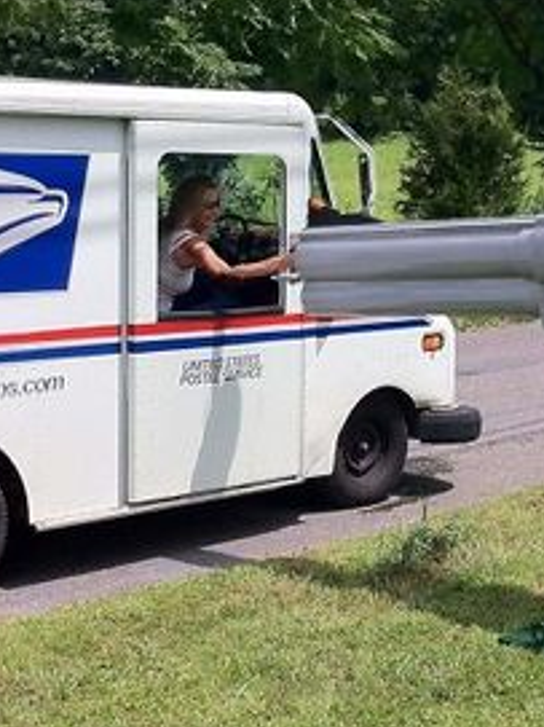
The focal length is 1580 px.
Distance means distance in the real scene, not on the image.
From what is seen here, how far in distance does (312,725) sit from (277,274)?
3597 millimetres

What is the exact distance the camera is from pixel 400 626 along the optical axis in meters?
6.00

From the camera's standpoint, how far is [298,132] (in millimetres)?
8480

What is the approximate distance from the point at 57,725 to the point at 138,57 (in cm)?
1482

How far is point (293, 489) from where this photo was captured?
9.40 metres

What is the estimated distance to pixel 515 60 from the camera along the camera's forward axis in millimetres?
25061

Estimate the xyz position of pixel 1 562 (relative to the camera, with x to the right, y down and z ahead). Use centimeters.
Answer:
(-135, 99, 810)

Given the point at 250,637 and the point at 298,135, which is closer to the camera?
the point at 250,637

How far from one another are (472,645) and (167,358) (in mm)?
2753

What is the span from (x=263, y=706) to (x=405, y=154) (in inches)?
674

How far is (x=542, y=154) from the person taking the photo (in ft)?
86.9

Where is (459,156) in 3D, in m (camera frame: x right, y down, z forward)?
(2.42, -2.66, 20.21)

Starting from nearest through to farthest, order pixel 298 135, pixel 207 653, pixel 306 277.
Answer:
pixel 207 653
pixel 306 277
pixel 298 135

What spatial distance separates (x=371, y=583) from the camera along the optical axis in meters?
6.69

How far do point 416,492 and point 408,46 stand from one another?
1604cm

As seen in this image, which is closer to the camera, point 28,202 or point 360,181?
point 28,202

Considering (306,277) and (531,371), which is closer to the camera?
(306,277)

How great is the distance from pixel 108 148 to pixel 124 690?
3.07m

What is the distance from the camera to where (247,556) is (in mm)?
8022

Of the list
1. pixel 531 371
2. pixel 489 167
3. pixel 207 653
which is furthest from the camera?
pixel 489 167

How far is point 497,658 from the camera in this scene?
556cm

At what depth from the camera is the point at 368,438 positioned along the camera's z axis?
9.27m

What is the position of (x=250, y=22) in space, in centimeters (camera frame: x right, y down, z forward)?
(-21, -335, 1546)
